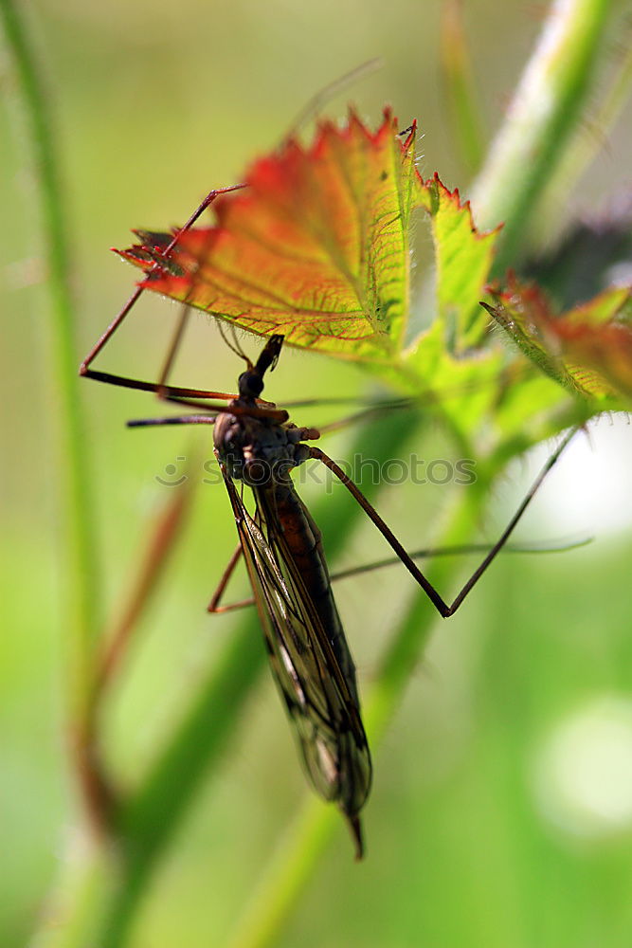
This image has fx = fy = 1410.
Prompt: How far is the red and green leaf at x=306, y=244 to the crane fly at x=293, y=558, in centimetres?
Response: Looks like 2.1 cm.

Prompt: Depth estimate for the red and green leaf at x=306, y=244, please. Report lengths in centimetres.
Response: About 4.3 cm from the camera.

